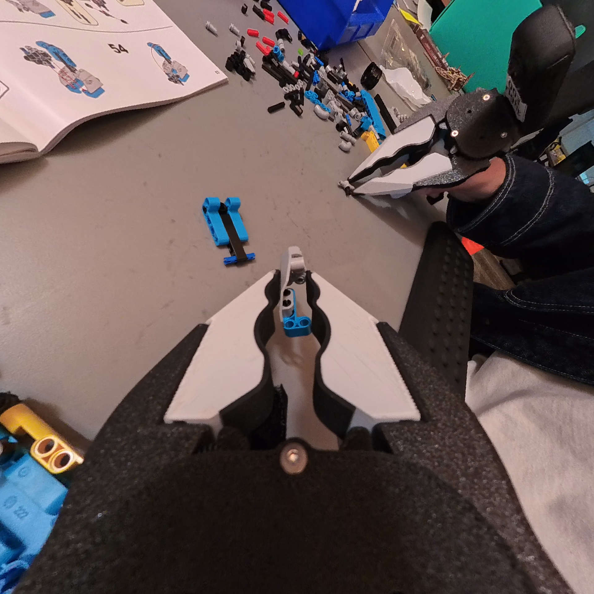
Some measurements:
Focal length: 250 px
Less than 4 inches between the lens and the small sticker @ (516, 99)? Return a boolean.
false
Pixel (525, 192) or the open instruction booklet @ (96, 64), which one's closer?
The open instruction booklet @ (96, 64) sits closer.
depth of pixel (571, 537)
182 millimetres, roughly.
